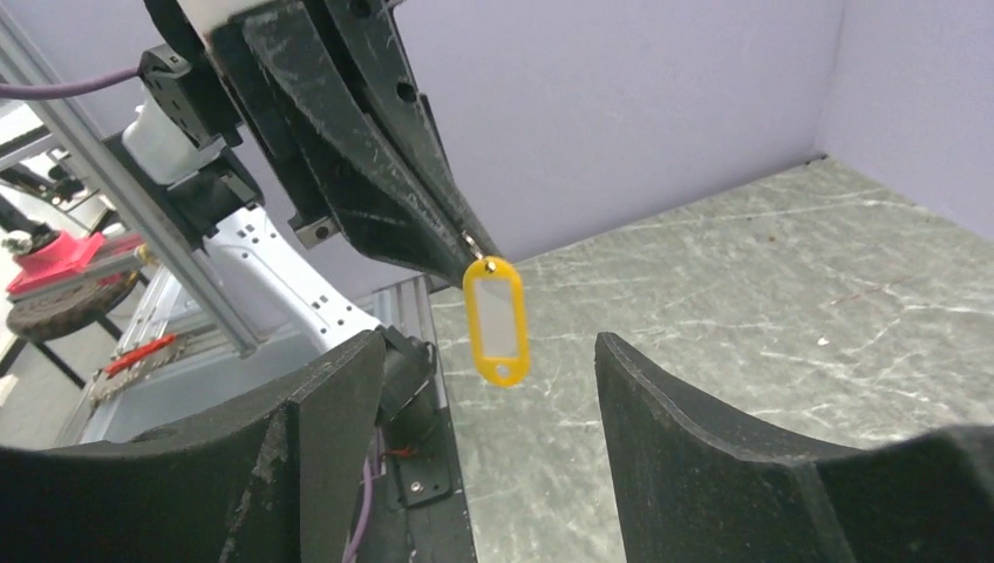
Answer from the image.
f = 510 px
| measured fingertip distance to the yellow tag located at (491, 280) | 1.4 inches |
